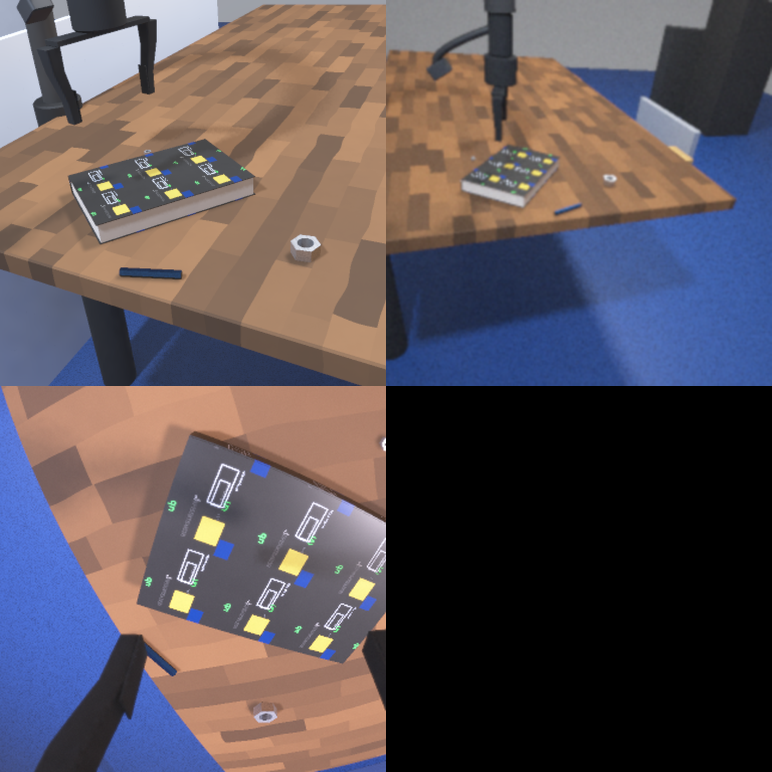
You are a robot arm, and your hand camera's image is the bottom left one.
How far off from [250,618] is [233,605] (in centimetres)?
1.9

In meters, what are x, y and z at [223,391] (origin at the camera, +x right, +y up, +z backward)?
(0.016, 0.122, -0.175)

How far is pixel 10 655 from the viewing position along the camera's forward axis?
1.590 m

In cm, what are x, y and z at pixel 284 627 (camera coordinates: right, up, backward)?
(7.4, -3.9, -24.2)

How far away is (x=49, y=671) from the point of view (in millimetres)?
1615

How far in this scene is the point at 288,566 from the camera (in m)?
0.211

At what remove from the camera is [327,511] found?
0.186m

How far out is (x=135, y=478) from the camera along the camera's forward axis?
21.5 centimetres

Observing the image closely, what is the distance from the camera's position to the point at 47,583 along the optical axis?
4.117 feet

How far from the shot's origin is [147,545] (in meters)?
0.244

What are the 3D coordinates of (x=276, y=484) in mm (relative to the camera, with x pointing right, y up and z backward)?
(51, 59, -181)

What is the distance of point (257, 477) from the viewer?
7.08 inches

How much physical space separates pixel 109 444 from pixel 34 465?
69 mm

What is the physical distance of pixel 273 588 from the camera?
0.223 m
